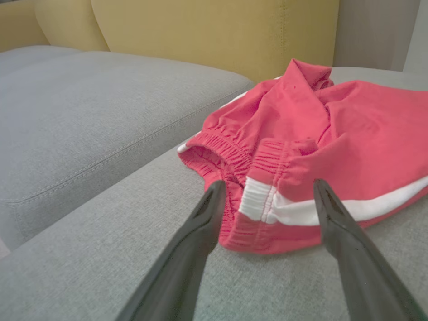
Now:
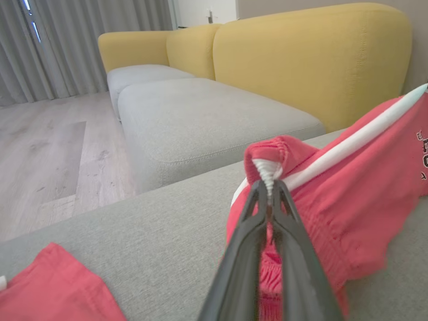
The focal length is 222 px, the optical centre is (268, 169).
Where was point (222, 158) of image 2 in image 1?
[114, 168]
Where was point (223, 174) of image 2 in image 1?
[89, 218]
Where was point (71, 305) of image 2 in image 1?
out of view
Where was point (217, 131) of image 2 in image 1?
[98, 127]
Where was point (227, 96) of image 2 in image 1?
[117, 68]
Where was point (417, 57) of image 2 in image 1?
out of view
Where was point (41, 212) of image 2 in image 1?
out of view
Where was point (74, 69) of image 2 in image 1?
out of view
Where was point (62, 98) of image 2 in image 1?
out of view
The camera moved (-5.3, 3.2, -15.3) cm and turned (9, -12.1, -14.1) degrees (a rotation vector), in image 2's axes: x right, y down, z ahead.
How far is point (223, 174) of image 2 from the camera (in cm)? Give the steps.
Same point in image 1: (89, 218)
Lens distortion: too large to triangulate
Depth ≈ 37.3 cm
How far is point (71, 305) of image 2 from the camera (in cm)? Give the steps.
Same point in image 1: out of view, so can't triangulate
Depth ≈ 16.4 cm
